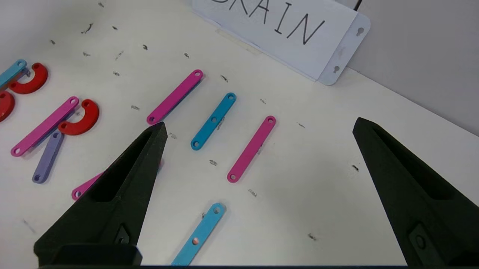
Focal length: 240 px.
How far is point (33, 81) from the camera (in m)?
0.435
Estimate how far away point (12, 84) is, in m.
0.435
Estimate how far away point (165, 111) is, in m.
0.407
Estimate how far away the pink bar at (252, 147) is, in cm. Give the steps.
True span ≈ 13.0 cm
Opposite edges: (229, 182), (273, 116)
Span in the image = √((273 - 229)² + (182 - 116)²) = 79 px
Distance from the camera = focal length × true span / span in the image = 240 × 13.0 / 79 = 39.5 cm
